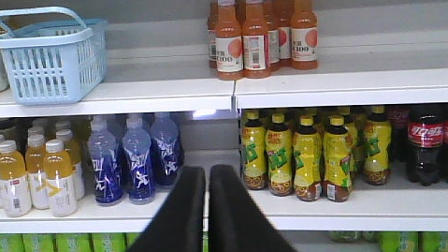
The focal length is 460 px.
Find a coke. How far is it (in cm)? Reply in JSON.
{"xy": [425, 122], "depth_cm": 109.8}
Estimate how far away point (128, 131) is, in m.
1.12
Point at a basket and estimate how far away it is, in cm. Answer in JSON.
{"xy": [54, 58], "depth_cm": 96.7}
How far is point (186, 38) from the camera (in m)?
1.32
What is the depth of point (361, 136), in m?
1.15
